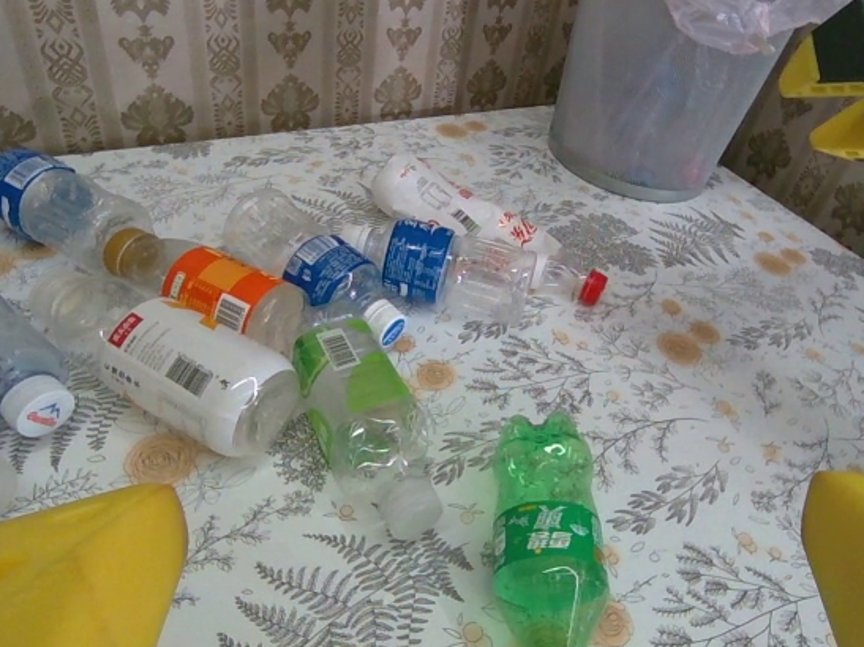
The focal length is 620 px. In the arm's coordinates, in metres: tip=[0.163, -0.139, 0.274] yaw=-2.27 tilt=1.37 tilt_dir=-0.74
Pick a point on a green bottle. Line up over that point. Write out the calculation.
Green bottle: at (552, 583)
Spot straight below the gripper: below the picture
Offset right in the picture ~ 0.072 m
Offset up in the picture ~ 0.096 m
Picture right, in the arm's axes = (cos(yaw), sin(yaw)) = (cos(-2.27), sin(-2.27)) = (-0.644, -0.765)
Picture up, in the arm's axes = (-sin(yaw), cos(yaw)) = (0.765, -0.644)
Move = offset right * picture right + offset up * picture up = 0.072 * (-0.644, -0.765) + 0.096 * (0.765, -0.644) = (0.027, -0.117) m
New position = tip + move = (0.163, -0.139) + (0.027, -0.117) = (0.190, -0.256) m
Length of the move = sqrt(0.027**2 + (-0.117)**2) = 0.120 m
Lined up before moving (within 0.02 m)? 0.120 >= 0.02, so no
